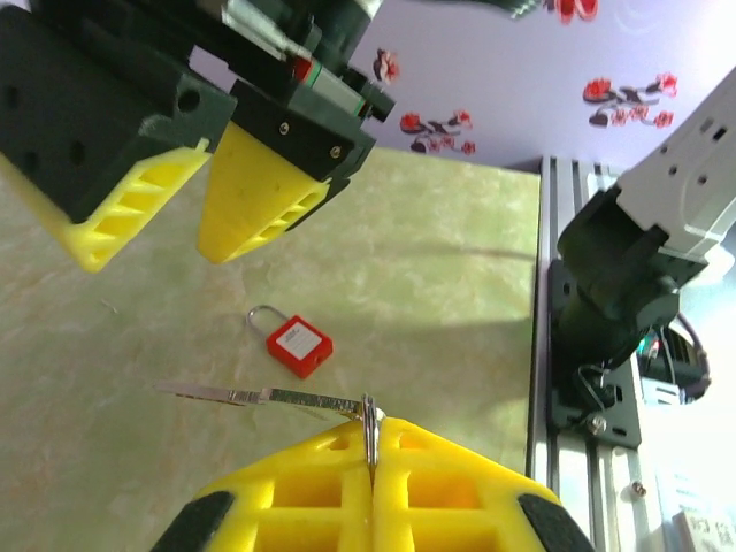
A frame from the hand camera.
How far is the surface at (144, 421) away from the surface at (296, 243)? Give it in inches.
Approximately 9.2 in.
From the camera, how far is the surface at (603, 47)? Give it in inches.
The depth is 20.9 in.
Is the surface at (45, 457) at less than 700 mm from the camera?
Yep.
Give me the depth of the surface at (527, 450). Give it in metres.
About 0.354 m from the camera.
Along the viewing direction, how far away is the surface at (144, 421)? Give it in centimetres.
Estimated at 36.0 cm.
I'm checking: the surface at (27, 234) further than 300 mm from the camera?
Yep.
